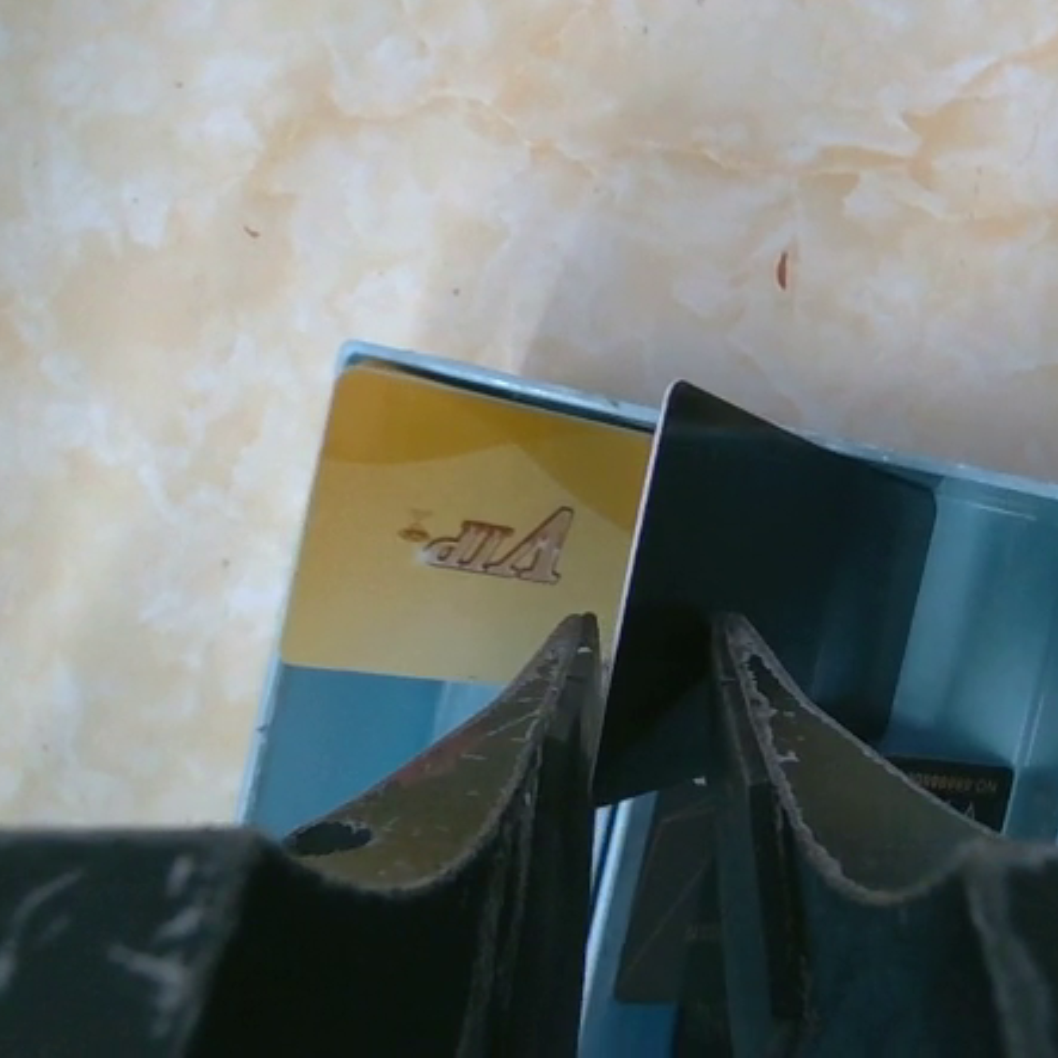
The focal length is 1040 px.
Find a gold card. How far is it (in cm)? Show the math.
Location: (476, 490)
Edge pixels: (437, 678), (497, 401)
Size in the image = sqrt((497 - 437)**2 + (678 - 401)**2) = 283 px
Physical size ~ 5.4 cm
Depth = focal length * physical size / size in the image = 1040 * 5.4 / 283 = 19.8 cm
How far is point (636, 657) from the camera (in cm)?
12.8
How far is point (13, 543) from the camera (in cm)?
30.2
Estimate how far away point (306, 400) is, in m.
0.28
